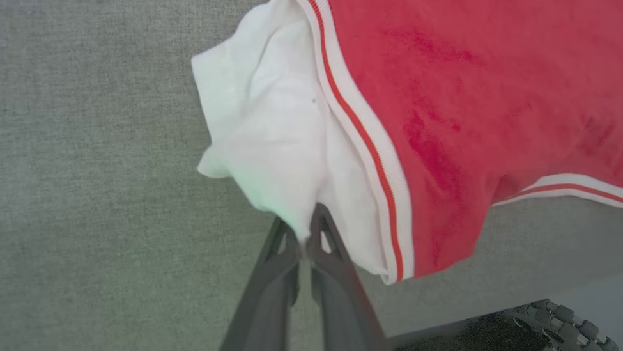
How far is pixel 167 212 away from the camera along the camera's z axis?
157 mm

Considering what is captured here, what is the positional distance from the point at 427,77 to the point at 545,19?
0.099m

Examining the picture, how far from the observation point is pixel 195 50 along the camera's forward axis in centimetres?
15.9

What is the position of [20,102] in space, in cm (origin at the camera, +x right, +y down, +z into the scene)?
(-14.3, -3.5, 14.5)

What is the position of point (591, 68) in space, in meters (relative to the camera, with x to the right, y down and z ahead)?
(0.180, -0.068, 0.193)

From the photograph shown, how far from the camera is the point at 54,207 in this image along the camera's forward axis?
14.8 centimetres

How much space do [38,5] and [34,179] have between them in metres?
0.089

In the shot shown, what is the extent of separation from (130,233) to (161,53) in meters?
0.092

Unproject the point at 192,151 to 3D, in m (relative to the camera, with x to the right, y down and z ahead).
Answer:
(-0.061, -0.012, 0.158)

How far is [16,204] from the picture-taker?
145 mm

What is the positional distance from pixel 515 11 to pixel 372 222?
0.157 metres

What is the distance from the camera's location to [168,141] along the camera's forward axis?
0.156m

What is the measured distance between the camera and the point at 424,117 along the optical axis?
0.531 feet

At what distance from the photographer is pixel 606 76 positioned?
196mm

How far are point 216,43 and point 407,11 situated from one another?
0.336 ft

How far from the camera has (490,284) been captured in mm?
197

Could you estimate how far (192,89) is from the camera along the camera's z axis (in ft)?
0.519

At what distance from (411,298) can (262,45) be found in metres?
0.162
